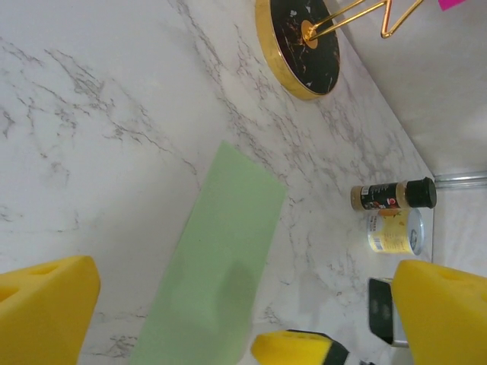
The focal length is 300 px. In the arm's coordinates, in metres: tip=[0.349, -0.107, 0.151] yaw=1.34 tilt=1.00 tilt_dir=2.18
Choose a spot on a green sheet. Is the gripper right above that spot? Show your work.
Green sheet: pixel (196, 325)
Where the gripper would land: (91, 249)
Error right in the picture ≈ 0.086 m
Error up in the picture ≈ -0.065 m
Picture right, in the arm's axes = (cos(yaw), sin(yaw)) = (cos(1.34), sin(1.34)) = (0.229, 0.973)
Picture up, in the arm's axes = (-sin(yaw), cos(yaw)) = (-0.973, 0.229)
Move = error right × picture right + error up × picture up = 0.086 × (0.229, 0.973) + (-0.065) × (-0.973, 0.229) = (0.083, 0.069) m
Target = tip + move = (0.349, -0.107) + (0.083, 0.069) = (0.432, -0.038) m
Length of the move = √(0.083² + 0.069²) = 0.108 m
Lined up (within 0.02 m)? 0.108 ≥ 0.02, so no
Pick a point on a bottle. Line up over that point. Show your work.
Bottle: pixel (418, 193)
Where the gripper would land: (91, 249)
Error right in the picture ≈ 0.361 m
Error up in the picture ≈ 0.060 m
Picture right, in the arm's axes = (cos(yaw), sin(yaw)) = (cos(1.34), sin(1.34)) = (0.229, 0.973)
Picture up, in the arm's axes = (-sin(yaw), cos(yaw)) = (-0.973, 0.229)
Move = error right × picture right + error up × picture up = 0.361 × (0.229, 0.973) + 0.060 × (-0.973, 0.229) = (0.024, 0.365) m
Target = tip + move = (0.349, -0.107) + (0.024, 0.365) = (0.373, 0.258) m
Length of the move = √(0.024² + 0.365²) = 0.366 m
Lined up to begin with (within 0.02 m)? 0.366 ≥ 0.02, so no
